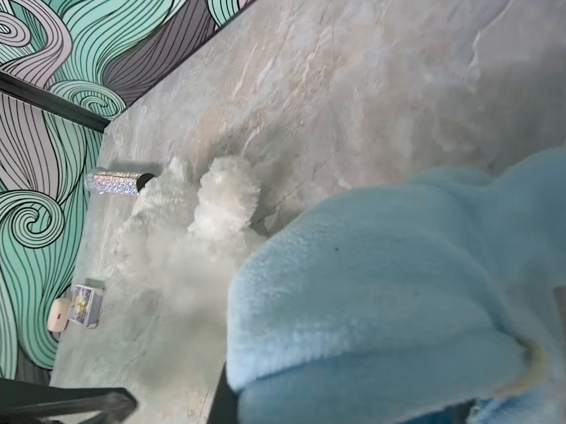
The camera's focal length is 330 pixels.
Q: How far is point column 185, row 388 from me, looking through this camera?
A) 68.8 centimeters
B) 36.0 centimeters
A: B
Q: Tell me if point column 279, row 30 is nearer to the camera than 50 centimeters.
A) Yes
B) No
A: A
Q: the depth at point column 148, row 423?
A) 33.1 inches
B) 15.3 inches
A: B
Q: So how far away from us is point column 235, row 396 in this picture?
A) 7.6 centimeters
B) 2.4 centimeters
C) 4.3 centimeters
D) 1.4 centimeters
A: A
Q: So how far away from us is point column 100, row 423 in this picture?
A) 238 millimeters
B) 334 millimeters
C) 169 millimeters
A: C
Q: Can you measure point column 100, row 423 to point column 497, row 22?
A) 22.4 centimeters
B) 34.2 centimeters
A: B
